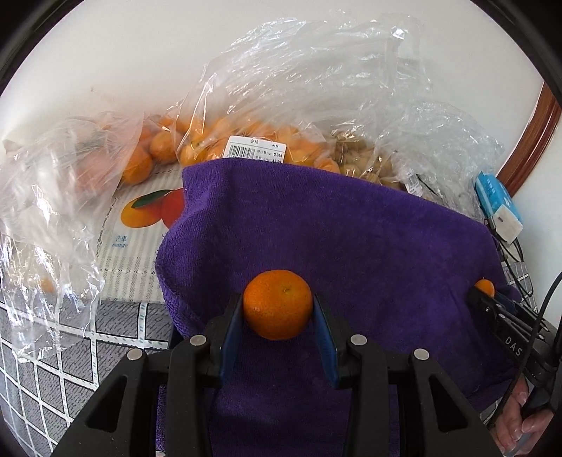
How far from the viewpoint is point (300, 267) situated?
154 millimetres

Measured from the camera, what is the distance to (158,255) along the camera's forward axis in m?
0.11

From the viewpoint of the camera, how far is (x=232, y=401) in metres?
0.10

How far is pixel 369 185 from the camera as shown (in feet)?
0.56

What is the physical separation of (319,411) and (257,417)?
0.124 ft

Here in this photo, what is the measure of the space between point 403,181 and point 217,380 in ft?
0.75

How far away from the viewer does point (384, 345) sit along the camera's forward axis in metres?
0.13

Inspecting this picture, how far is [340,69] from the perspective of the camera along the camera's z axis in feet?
0.55

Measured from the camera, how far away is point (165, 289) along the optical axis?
97mm

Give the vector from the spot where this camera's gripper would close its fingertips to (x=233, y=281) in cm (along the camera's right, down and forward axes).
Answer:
(-2.8, -1.0, 0.6)

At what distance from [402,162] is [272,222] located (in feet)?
0.52

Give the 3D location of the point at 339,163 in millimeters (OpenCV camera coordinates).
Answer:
(65, -84, 210)

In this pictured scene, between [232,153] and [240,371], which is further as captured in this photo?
[232,153]

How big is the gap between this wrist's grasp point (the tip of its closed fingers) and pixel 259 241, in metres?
0.05

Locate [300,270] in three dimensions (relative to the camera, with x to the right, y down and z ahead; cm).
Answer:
(1.6, 1.9, 15.2)

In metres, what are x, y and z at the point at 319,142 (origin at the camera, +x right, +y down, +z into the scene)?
(0.042, -0.102, 0.199)

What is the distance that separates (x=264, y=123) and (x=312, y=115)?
0.06 meters

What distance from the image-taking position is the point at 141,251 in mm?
149

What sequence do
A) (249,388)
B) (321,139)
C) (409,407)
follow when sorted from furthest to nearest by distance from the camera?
(321,139), (249,388), (409,407)

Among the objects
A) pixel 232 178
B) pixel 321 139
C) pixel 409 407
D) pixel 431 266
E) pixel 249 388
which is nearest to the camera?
pixel 409 407

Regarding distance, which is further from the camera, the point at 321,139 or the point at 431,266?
the point at 321,139

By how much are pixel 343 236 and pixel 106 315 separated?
0.632 ft

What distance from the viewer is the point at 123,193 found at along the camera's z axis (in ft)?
0.57

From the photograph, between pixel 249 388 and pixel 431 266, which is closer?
pixel 249 388

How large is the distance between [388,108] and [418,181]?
9.6 cm

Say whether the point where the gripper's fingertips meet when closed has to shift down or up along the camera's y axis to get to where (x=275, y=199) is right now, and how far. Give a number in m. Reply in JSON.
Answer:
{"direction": "up", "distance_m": 0.069}

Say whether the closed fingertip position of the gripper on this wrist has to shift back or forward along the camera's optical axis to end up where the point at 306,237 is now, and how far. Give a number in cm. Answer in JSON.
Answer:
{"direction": "forward", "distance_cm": 3.6}
